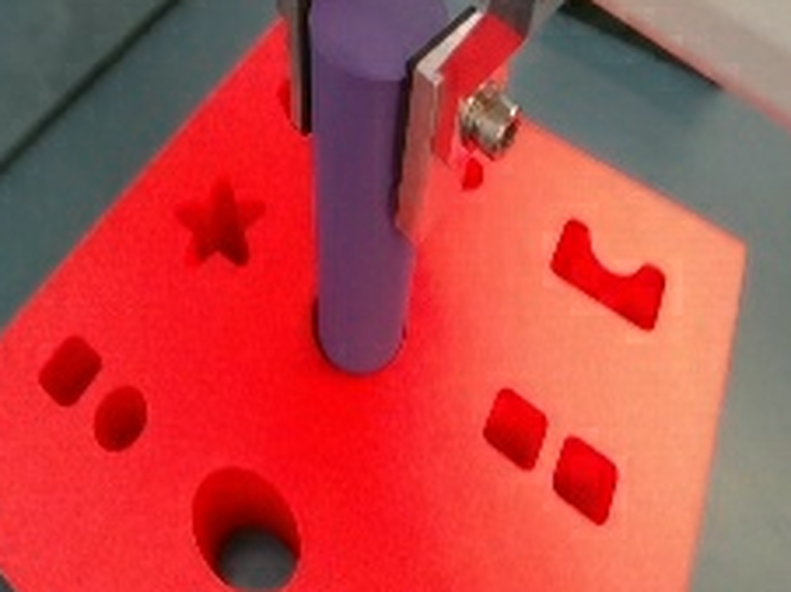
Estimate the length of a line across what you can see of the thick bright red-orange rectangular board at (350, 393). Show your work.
Real size ≈ 24.9 cm
Edge pixels: (9, 332), (708, 458)
Size in pixels = sqrt((708 - 9)^2 + (458 - 332)^2) = 710 px
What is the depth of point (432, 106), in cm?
11.2
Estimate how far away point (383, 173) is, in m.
0.14
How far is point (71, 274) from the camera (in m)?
0.21
